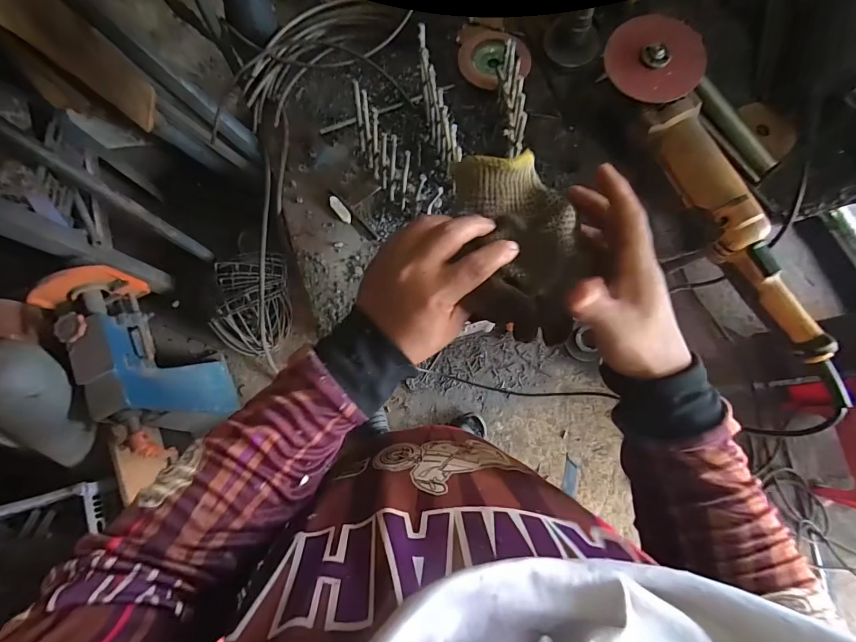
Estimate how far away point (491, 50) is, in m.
0.50
